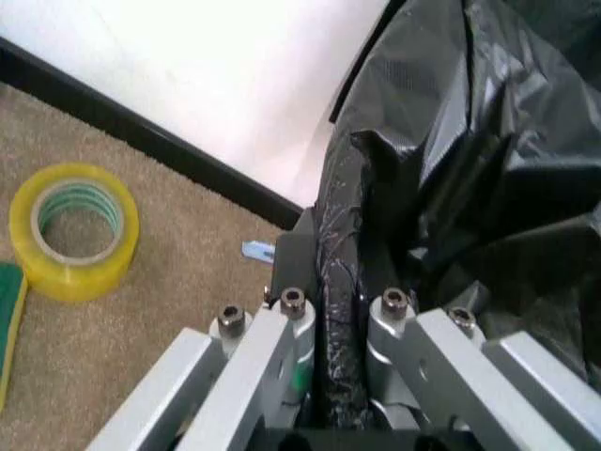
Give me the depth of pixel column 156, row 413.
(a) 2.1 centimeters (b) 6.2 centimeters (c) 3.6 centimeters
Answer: (b) 6.2 centimeters
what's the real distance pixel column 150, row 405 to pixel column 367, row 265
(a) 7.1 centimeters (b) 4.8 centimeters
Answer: (a) 7.1 centimeters
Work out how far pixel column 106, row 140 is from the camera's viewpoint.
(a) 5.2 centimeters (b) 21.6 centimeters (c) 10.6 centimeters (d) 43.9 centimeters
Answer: (d) 43.9 centimeters
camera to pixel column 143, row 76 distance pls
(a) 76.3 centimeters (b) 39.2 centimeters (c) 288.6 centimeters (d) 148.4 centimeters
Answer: (b) 39.2 centimeters
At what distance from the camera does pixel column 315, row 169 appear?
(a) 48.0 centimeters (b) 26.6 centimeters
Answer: (a) 48.0 centimeters
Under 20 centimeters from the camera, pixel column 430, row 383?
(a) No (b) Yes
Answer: (b) Yes
